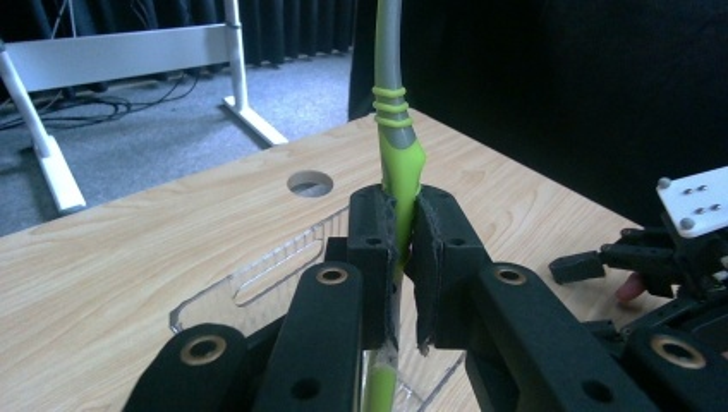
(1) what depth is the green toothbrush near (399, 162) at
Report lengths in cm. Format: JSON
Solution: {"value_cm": 9.7}
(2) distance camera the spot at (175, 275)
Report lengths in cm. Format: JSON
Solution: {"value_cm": 29.6}
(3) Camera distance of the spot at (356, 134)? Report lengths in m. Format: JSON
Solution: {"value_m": 0.504}
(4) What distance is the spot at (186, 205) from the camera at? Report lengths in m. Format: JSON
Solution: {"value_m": 0.361}
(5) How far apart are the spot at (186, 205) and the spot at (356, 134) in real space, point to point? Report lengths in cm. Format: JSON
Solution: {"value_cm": 23.6}
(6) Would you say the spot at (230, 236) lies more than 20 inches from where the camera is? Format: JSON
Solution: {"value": false}
